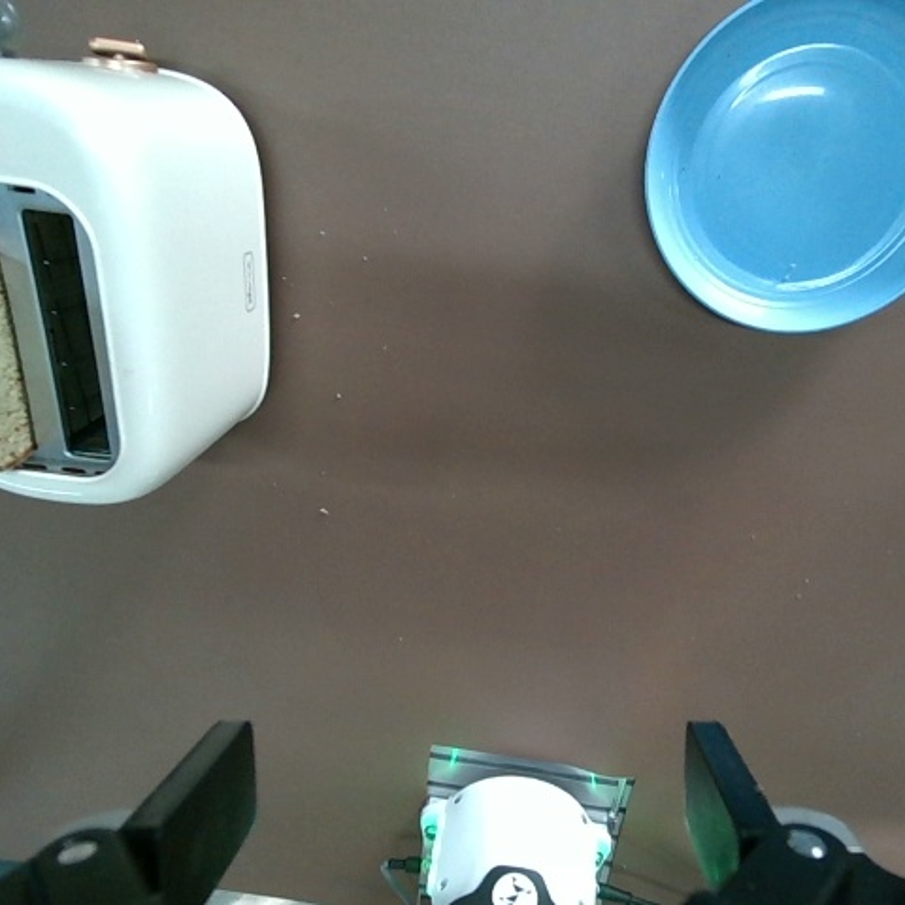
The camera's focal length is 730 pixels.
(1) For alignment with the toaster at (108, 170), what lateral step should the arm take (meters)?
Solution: Left by 0.178 m
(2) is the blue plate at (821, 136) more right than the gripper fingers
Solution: Yes
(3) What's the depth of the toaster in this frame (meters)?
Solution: 0.332 m
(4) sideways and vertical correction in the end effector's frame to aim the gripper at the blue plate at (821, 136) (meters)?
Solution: Right by 0.195 m / up by 0.235 m
